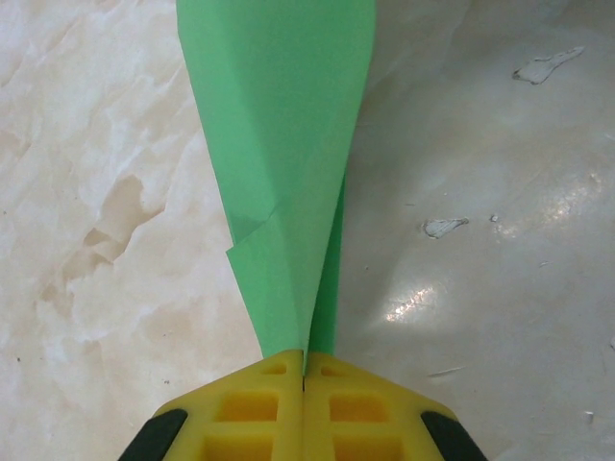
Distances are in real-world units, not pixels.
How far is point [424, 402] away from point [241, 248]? That's roughly 8 centimeters.
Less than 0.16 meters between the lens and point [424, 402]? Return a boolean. True
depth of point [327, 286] 12 centimeters from the camera.
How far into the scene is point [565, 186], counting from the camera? 10 centimeters or so.
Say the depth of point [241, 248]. Approximately 13 centimeters.
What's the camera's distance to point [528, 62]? Its depth is about 11 centimeters.
